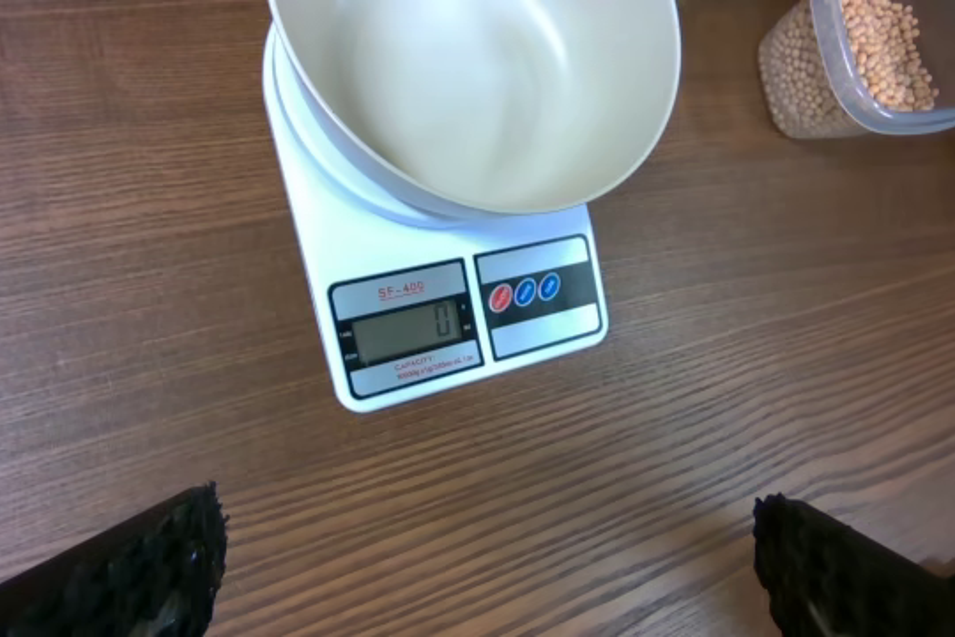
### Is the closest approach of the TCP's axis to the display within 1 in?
nope

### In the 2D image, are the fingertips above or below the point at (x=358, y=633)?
above

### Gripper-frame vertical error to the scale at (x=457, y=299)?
down by 1.8 in

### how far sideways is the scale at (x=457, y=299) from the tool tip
left by 0.9 in

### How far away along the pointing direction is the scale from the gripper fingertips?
7.5 in

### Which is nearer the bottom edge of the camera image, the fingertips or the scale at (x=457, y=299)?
the fingertips

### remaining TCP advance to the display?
6.8 in

